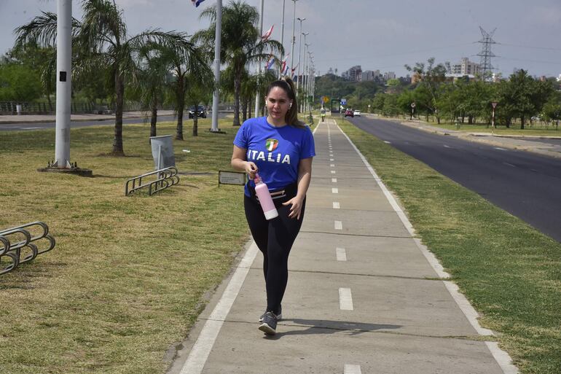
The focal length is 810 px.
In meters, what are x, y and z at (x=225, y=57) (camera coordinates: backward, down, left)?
(-55.50, -8.84, 3.77)

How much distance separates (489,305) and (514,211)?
9.92m

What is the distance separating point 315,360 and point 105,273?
3.37 m

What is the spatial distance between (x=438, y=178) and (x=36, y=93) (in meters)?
56.3

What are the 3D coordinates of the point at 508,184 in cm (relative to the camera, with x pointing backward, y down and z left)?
(-2391, -9, -672)

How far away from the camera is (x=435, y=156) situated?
37.4 m

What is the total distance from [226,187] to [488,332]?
12.7 meters

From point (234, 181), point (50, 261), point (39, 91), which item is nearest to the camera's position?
point (50, 261)

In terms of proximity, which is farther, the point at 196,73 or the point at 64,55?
the point at 196,73

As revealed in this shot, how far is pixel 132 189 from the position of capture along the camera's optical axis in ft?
50.9

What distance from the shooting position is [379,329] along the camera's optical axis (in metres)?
6.69

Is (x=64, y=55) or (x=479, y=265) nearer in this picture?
(x=479, y=265)

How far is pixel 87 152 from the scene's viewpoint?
1096 inches

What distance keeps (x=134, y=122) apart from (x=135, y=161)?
43164mm

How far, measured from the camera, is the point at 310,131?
637cm

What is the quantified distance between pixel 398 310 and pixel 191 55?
767 inches

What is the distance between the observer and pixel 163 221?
1263cm

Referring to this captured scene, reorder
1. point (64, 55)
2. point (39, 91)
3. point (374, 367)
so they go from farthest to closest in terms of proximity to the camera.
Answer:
point (39, 91) > point (64, 55) > point (374, 367)

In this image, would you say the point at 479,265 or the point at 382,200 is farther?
the point at 382,200

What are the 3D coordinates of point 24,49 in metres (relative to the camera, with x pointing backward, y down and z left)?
(-24.30, -4.11, 7.68)

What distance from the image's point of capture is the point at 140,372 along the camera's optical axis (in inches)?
206

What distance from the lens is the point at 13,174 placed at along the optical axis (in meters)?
18.3

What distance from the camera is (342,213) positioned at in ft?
48.2
